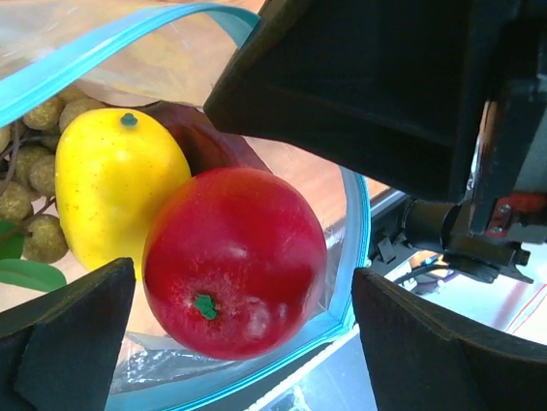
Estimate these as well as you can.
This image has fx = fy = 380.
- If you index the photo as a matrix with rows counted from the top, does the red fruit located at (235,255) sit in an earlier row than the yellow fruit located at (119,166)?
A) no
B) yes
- A
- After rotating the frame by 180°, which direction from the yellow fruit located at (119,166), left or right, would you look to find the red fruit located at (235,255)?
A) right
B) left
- B
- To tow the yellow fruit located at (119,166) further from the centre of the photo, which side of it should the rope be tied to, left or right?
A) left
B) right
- A
